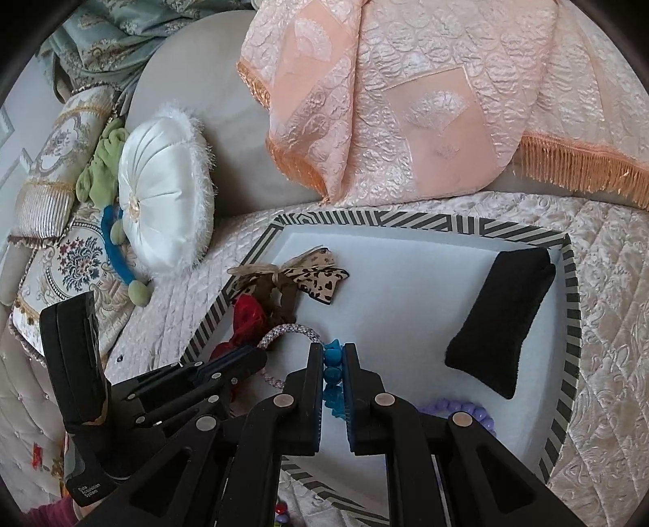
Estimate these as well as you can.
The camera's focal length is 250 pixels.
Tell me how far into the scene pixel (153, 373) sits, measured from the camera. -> 163 mm
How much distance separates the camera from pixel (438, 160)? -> 221 mm
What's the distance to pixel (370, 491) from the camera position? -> 125 mm
